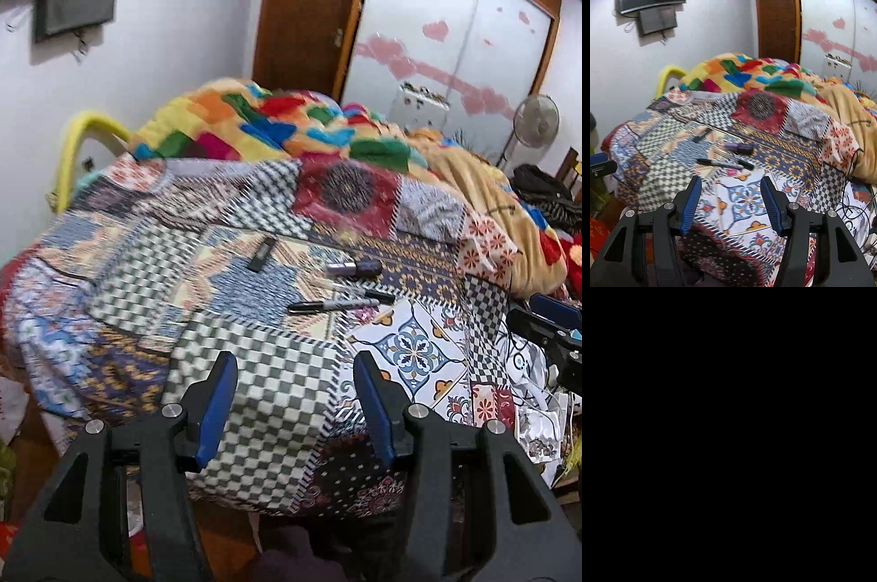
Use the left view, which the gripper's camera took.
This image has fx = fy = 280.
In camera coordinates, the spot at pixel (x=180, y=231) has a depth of 44.6 cm.
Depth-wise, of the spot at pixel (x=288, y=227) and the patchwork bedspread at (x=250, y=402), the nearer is the patchwork bedspread at (x=250, y=402).
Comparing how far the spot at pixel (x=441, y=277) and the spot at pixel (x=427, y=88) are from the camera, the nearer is the spot at pixel (x=441, y=277).
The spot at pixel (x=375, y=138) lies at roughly 58.6 cm from the camera.
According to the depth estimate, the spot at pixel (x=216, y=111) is 62.7 cm from the camera.
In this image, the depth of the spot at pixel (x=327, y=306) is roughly 37.2 cm.
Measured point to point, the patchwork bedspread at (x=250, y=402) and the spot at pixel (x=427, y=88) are 206.3 cm apart.
